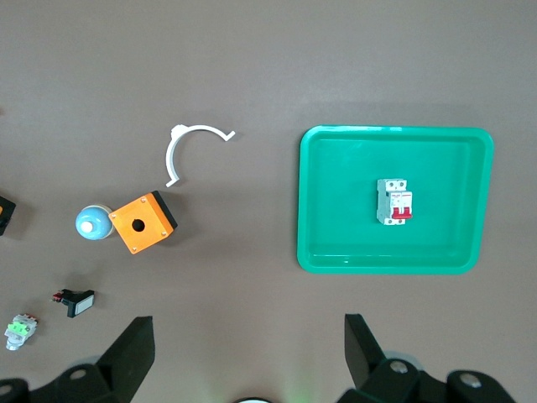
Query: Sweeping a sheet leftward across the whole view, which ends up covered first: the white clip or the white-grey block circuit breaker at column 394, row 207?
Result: the white-grey block circuit breaker
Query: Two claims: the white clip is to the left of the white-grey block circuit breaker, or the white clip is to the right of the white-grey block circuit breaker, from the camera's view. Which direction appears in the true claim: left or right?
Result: left
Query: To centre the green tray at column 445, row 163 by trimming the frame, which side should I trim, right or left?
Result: left
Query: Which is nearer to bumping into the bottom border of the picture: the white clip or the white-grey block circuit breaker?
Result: the white-grey block circuit breaker
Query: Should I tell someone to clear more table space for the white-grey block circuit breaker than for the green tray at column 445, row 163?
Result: no
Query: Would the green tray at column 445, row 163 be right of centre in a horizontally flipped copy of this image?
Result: no
